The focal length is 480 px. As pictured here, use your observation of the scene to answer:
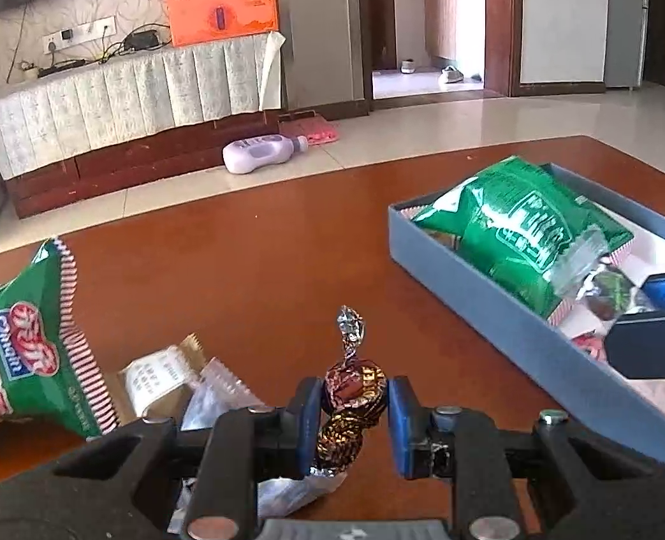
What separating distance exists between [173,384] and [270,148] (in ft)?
5.318

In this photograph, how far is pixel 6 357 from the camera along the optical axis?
7.46 inches

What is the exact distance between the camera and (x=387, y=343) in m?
0.273

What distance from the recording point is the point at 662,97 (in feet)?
9.362

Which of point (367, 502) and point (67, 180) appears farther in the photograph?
point (67, 180)

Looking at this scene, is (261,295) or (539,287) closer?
(539,287)

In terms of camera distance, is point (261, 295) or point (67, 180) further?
point (67, 180)

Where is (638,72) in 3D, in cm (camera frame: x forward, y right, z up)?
(287.8, 232.8, 153.8)

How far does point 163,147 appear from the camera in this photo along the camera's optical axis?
1752mm

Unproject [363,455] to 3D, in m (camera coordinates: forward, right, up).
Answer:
(0.210, 0.014, -0.086)

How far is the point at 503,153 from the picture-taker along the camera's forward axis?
0.519 metres

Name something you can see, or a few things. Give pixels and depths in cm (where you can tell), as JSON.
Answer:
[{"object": "grey-blue tray", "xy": [482, 300], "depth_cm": 25.4}, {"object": "clear packet", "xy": [218, 406]}, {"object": "tan-and-white packet", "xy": [159, 379], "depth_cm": 21.9}, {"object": "green chip bag", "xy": [521, 233], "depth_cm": 26.4}, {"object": "brown-and-gold foil chocolate", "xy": [353, 386], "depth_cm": 15.6}]

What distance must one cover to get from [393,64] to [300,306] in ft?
11.978

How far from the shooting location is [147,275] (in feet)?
1.169

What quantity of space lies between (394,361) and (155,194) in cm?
163.0

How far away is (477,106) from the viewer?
2.420 m

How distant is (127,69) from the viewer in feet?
5.007

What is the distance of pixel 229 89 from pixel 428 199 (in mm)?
1572
